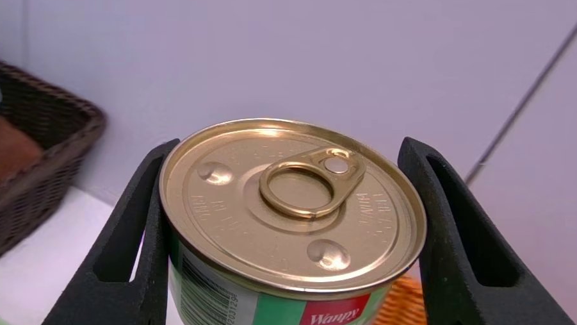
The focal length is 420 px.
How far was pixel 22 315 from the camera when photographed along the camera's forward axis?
0.30 metres

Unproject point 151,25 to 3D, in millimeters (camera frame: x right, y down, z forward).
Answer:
(-112, -112, 333)

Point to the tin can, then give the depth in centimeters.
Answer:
(287, 240), 8.8 centimeters

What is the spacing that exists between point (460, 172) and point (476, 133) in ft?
0.10

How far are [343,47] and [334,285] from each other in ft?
0.80

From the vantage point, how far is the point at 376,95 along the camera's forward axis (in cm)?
30.8

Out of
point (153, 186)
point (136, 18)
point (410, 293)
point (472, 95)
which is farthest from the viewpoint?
point (410, 293)

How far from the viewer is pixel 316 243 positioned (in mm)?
89

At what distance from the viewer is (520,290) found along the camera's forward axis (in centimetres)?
8.0

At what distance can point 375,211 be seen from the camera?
0.10 m

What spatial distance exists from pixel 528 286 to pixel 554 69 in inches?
9.44

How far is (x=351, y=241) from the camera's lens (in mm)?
91

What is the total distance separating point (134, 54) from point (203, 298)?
0.31 metres

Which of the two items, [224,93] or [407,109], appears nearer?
[407,109]

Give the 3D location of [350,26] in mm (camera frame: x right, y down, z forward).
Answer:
(42, -94, 294)

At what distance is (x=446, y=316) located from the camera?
0.286 feet

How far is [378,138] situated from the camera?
321mm

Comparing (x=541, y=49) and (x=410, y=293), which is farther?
(x=410, y=293)
